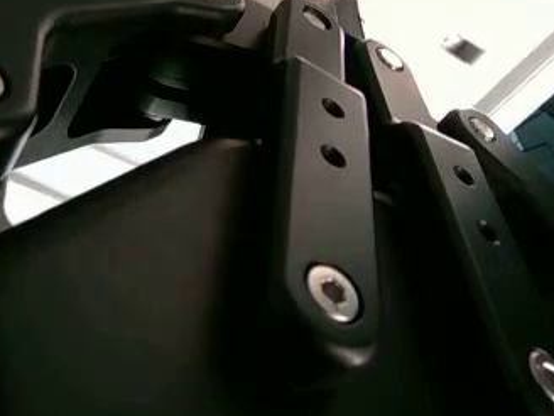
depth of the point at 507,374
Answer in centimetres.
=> 7.9 centimetres
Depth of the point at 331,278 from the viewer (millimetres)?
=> 76 millimetres
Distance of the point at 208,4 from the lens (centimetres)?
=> 11.0 centimetres
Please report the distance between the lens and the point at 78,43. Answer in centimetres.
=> 9.5 centimetres
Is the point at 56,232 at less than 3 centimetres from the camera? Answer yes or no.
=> No
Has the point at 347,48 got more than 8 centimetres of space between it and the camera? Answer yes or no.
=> Yes
